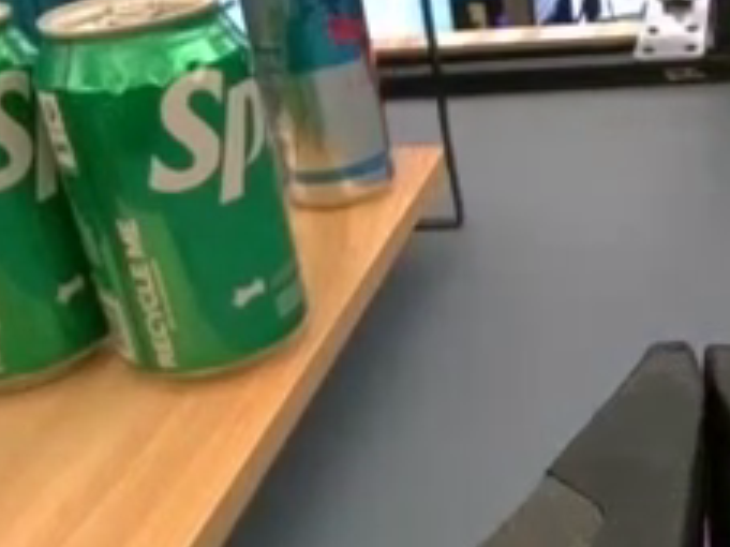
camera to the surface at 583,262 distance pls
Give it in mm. 511mm
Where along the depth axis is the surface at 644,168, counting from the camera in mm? 607mm
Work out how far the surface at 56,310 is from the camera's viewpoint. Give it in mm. 387mm
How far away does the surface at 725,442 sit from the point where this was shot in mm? 84mm
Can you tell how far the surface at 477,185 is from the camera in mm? 625mm
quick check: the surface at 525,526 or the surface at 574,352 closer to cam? The surface at 525,526
